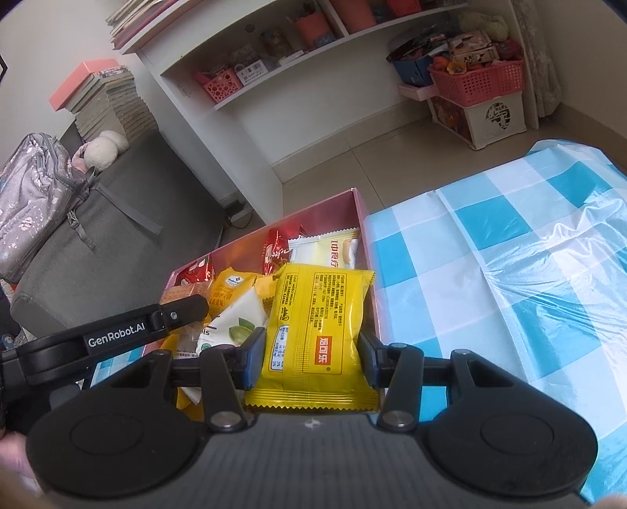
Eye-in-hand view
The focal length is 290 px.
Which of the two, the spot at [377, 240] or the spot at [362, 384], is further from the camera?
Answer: the spot at [377, 240]
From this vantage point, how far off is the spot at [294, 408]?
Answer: roughly 115 millimetres
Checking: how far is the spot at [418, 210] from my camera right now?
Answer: roughly 267 millimetres
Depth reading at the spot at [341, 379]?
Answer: roughly 117 millimetres
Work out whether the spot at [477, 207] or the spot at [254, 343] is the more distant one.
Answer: the spot at [477, 207]
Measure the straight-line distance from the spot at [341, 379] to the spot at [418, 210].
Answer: roughly 203 millimetres
